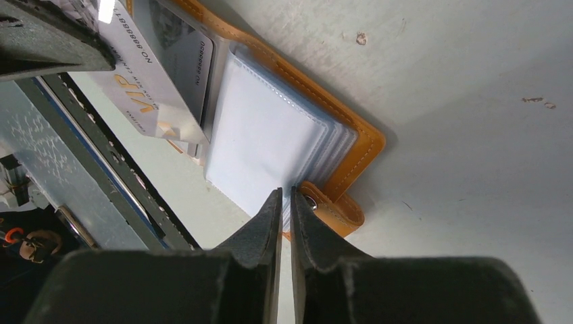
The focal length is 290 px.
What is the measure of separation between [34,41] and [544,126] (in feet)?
0.65

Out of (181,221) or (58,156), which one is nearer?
(181,221)

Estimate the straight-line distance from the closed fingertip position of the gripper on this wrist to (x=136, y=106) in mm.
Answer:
95

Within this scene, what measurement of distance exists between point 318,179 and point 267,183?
30 mm

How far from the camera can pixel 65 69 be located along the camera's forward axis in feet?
0.44

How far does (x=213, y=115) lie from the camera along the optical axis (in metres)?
0.16

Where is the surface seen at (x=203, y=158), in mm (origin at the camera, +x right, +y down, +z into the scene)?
(-56, -2, 190)

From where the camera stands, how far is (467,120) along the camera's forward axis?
10.0 cm

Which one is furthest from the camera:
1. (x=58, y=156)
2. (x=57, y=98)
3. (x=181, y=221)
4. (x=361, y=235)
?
(x=58, y=156)

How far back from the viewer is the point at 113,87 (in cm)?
14.9

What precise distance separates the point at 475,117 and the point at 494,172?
0.02 meters

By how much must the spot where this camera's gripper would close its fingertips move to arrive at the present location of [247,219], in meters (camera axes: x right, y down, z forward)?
(-0.029, 0.026, 0.066)

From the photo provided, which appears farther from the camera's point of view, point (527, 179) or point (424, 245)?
point (424, 245)

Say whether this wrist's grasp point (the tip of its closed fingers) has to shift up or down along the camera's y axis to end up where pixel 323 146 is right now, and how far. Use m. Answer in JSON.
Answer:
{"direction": "up", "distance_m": 0.023}

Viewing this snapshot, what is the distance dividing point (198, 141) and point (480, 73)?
0.461ft

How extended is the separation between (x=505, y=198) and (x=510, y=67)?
0.05 m

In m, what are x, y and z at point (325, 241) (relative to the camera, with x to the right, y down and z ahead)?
(0.010, 0.022, 0.082)

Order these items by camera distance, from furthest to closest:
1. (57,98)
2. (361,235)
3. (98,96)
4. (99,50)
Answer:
1. (57,98)
2. (98,96)
3. (361,235)
4. (99,50)

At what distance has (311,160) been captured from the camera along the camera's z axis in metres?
0.13

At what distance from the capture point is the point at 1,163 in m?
0.60

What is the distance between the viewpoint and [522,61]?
0.08 m

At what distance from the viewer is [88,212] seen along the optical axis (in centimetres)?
48.4

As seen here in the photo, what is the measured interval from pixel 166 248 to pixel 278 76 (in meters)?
0.29

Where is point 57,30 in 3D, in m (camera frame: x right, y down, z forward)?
(-0.095, -0.054, 0.117)

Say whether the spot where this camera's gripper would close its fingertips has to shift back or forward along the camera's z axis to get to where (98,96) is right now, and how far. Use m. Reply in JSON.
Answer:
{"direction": "forward", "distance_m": 0.103}

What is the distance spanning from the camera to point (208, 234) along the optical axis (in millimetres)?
268

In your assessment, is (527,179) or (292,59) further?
(292,59)
